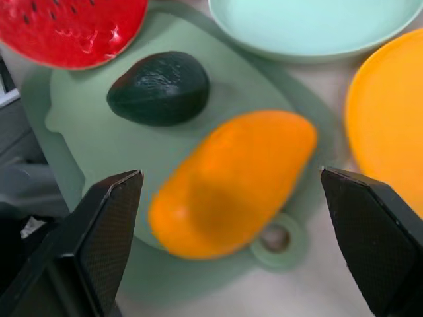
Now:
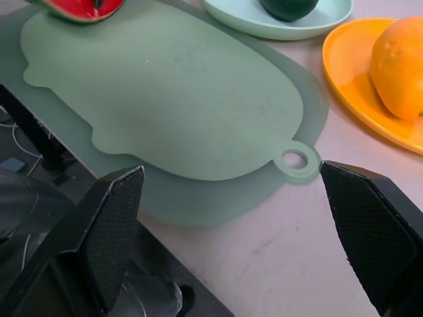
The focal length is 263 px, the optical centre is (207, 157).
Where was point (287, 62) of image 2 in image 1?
[308, 96]
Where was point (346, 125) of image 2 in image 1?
hidden
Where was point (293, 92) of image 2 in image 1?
hidden
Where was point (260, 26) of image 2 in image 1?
[278, 50]
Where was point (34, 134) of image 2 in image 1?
hidden
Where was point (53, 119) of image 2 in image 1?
[58, 168]
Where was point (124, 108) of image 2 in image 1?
[117, 159]
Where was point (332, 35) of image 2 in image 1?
[377, 55]
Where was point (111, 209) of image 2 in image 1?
on the gripper
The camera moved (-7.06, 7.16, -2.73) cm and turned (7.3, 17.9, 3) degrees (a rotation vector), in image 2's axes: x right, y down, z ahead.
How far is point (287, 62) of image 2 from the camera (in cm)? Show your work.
In image 1: (308, 96)
Lens distortion: small
Without the rotation = (308, 96) rotated by (-7.3, -17.9, -3) degrees = (218, 131)
Shift in x = 218 - 287 = -69 px
Pixels from centre = 218 - 207 = 11 px
Depth = (focal length * move right - pixels from centre * move ahead) / shift = (263 * (-7.06) - 11 * (-2.73)) / (-69) = (-1856.78 - (-30.03)) / (-69) = -1826.75 / (-69) = 26.5 cm
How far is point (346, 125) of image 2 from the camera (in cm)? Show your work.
In image 1: hidden, so can't triangulate
Estimated depth: about 21.8 cm
